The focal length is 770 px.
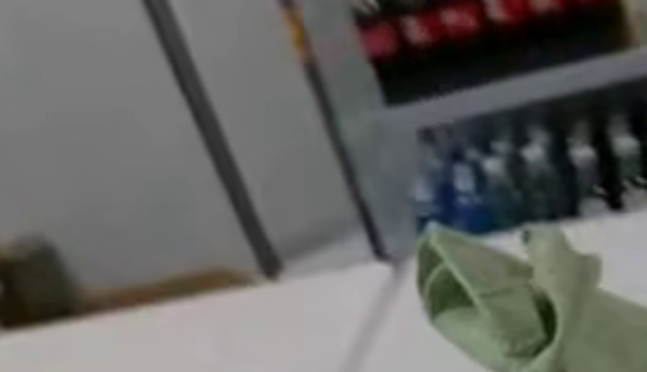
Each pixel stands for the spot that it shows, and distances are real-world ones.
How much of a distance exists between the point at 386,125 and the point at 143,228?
1216mm

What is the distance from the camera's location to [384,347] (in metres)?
0.498

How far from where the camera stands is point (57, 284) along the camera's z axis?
2543mm

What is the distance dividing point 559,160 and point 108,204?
145.8cm

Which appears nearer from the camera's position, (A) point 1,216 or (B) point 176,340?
(B) point 176,340

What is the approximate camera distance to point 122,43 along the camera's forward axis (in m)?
2.143

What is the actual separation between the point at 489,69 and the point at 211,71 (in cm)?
101.8

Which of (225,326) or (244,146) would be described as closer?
(225,326)

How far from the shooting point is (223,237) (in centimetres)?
229.8

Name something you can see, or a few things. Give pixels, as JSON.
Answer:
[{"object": "pinched cloth", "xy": [515, 300]}]

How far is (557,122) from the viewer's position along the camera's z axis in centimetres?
140.5

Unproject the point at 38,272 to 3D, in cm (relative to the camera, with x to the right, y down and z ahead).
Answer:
(-83.2, 26.2, 253.7)

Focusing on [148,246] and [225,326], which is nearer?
[225,326]

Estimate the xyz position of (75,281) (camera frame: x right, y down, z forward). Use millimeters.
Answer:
(-725, 292, 2527)

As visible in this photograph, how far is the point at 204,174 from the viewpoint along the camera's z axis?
87.58 inches

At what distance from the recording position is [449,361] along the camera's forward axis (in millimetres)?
456

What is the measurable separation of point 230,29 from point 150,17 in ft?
0.670

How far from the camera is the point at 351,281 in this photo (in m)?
0.603
